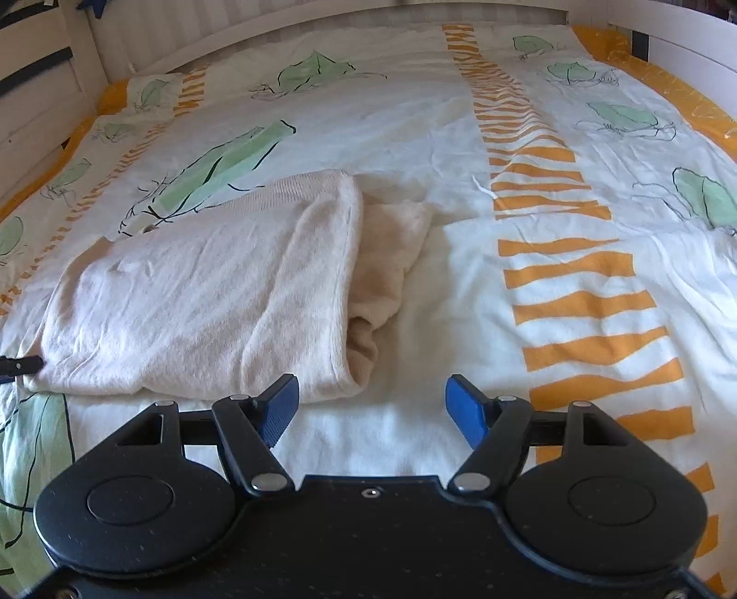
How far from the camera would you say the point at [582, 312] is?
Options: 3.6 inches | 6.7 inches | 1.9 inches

6.7 inches

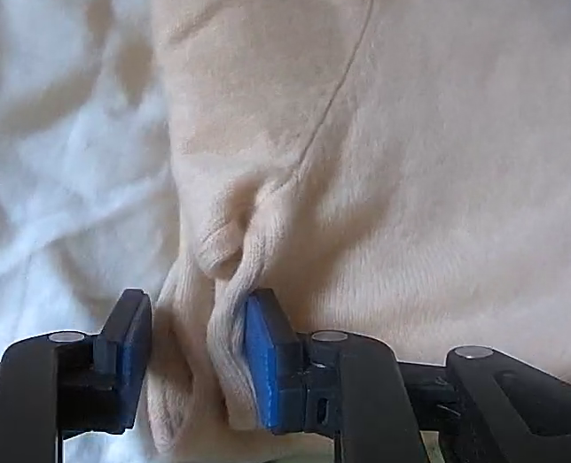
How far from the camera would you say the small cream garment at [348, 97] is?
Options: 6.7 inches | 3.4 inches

6.7 inches

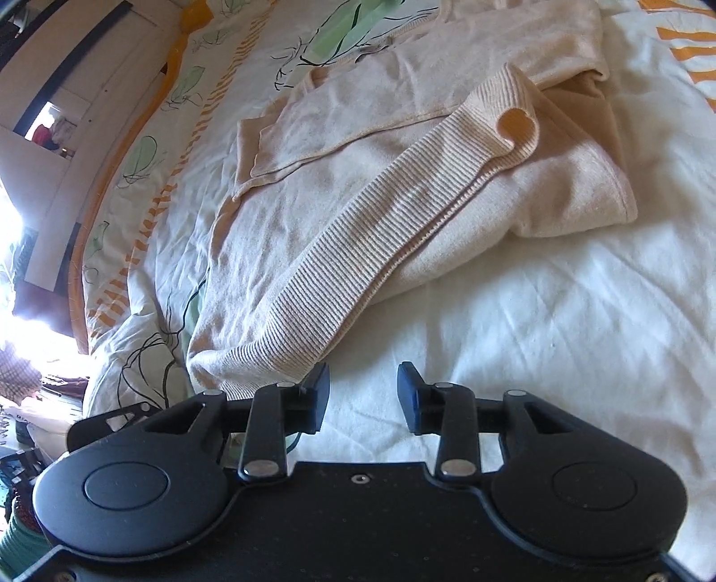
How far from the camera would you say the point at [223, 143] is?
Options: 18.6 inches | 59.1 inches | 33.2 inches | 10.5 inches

18.6 inches

